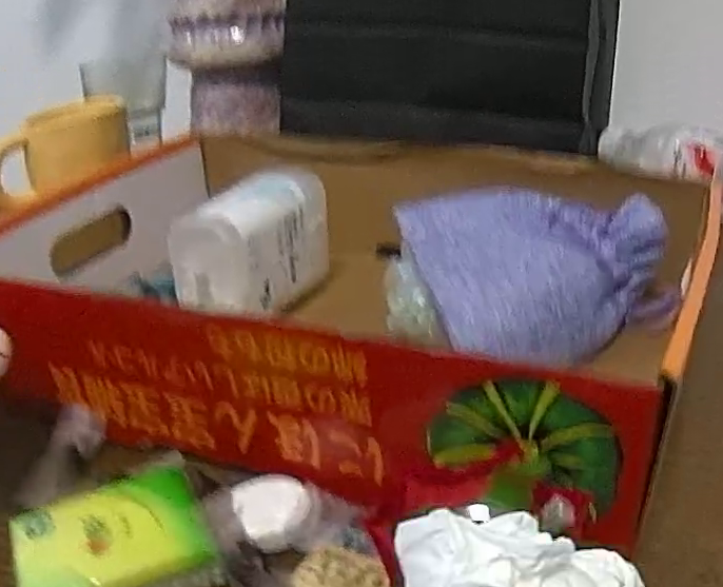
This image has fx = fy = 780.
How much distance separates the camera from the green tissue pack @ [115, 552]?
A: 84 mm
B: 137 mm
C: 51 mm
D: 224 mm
D

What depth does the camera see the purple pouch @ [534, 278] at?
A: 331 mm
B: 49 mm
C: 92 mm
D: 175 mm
A

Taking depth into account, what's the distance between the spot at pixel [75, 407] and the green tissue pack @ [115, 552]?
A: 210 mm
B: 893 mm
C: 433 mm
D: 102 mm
D

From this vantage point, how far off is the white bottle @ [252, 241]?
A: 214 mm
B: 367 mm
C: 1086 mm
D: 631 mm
B

